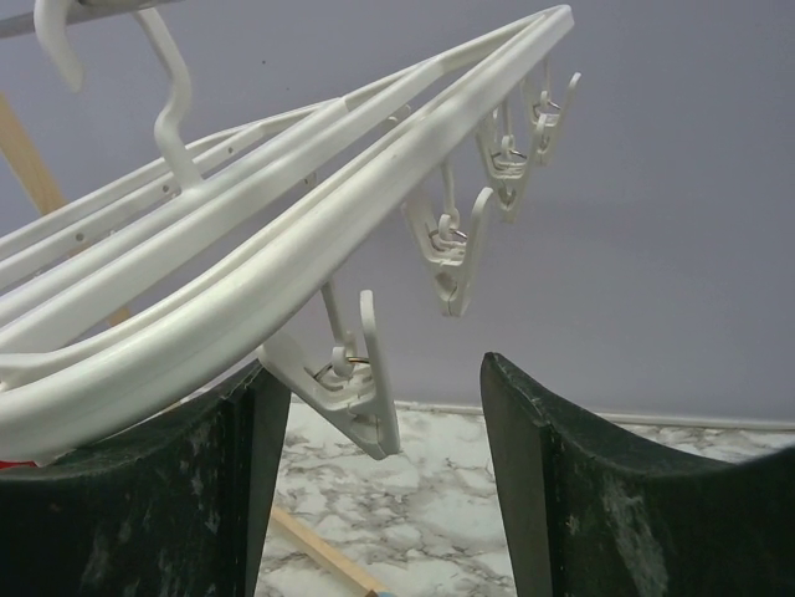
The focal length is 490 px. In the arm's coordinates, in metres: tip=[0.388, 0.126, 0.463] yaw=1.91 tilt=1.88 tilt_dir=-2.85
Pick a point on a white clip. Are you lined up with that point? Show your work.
White clip: pixel (349, 391)
Spot straight below the gripper: (382, 365)
Error right in the image ≈ -0.008 m
Error up in the image ≈ -0.015 m
Image right, in the arm's axes = (cos(yaw), sin(yaw)) = (cos(1.91), sin(1.91)) = (-0.333, 0.943)
Image up, in the arm's axes = (-sin(yaw), cos(yaw)) = (-0.943, -0.333)
Move = error right * image right + error up * image up = -0.008 * (-0.333, 0.943) + (-0.015) * (-0.943, -0.333) = (0.017, -0.003) m
Target = tip + move = (0.388, 0.126) + (0.017, -0.003) = (0.405, 0.123) m
Distance to move = sqrt(0.017^2 + (-0.003)^2) = 0.017 m
Lined up (within 0.02 m)? 0.017 < 0.02, so yes
